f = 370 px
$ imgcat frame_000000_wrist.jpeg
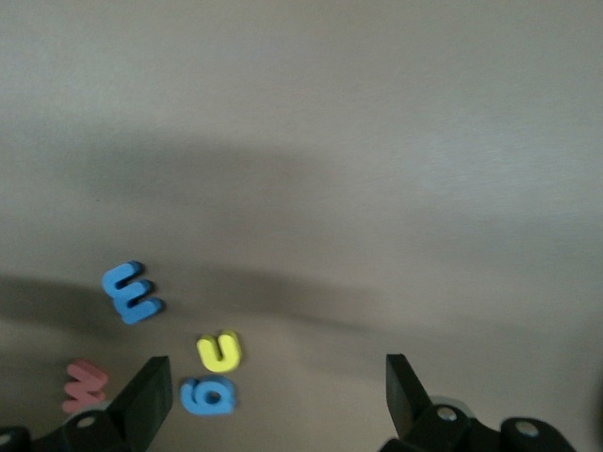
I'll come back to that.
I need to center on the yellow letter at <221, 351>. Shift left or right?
My answer: left.
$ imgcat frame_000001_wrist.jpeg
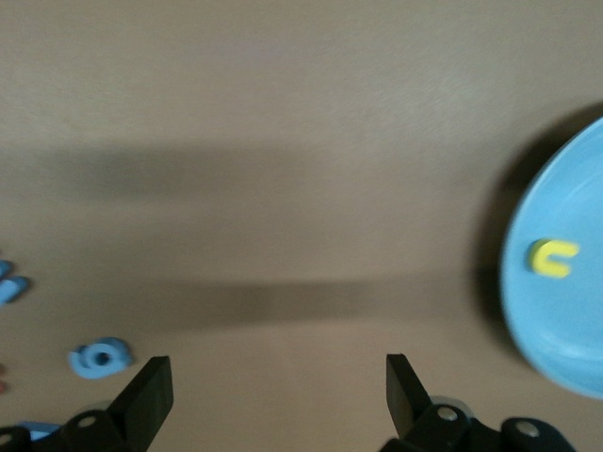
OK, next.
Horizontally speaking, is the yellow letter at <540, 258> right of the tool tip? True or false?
True
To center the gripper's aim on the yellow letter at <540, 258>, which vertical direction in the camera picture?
Go up.
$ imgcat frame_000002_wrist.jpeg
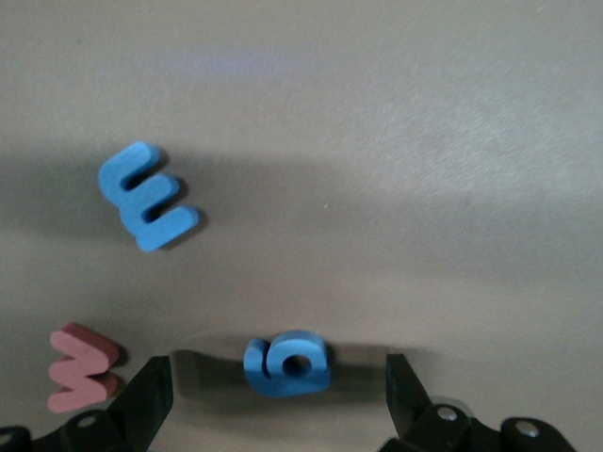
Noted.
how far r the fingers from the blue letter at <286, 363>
Something like 1.7 centimeters.
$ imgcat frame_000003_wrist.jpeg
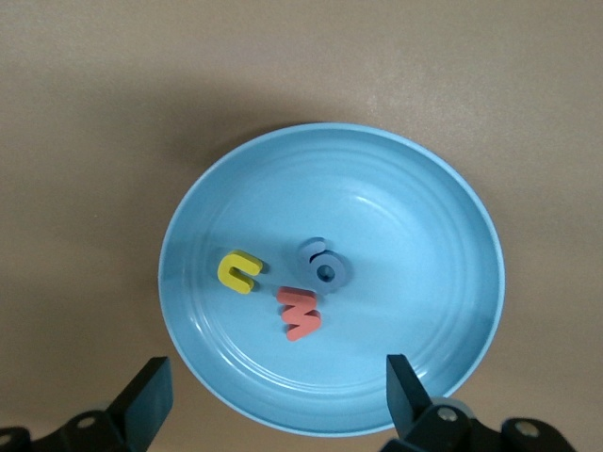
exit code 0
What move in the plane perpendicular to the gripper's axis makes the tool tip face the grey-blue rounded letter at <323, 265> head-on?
Move 2.4 centimeters to the right and 3.0 centimeters up to align with the grey-blue rounded letter at <323, 265>.
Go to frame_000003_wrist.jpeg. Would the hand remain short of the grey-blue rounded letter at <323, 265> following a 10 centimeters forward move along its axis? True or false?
False
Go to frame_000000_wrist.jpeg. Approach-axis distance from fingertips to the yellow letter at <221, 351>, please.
7.3 centimeters from the fingertips.
